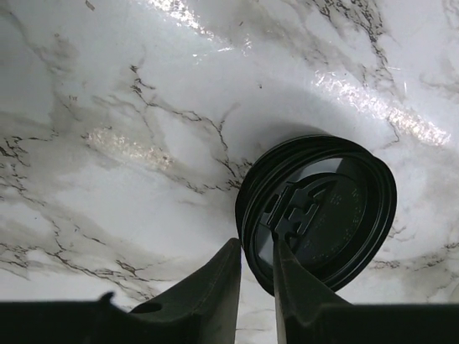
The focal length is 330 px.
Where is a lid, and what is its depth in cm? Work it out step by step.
Pixel: (322, 210)
Opposite edges: (235, 219), (395, 208)
Size in the image = sqrt((395 - 235)^2 + (219 - 208)^2) = 160 px
Real size ≈ 9.7 cm
Distance = focal length * real size / size in the image = 330 * 9.7 / 160 = 20.0 cm
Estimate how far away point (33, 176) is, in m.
0.185
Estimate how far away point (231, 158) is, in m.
0.197
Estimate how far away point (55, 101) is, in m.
0.172
